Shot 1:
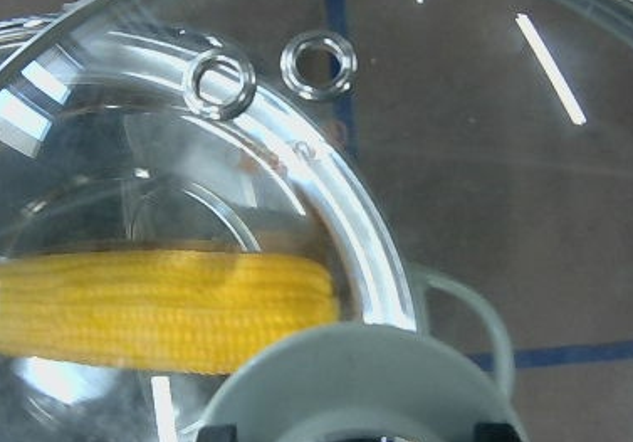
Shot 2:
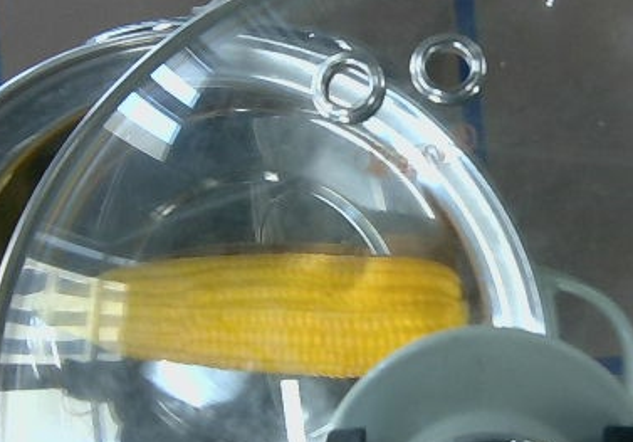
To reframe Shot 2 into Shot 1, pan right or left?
right
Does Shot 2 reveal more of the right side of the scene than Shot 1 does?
no
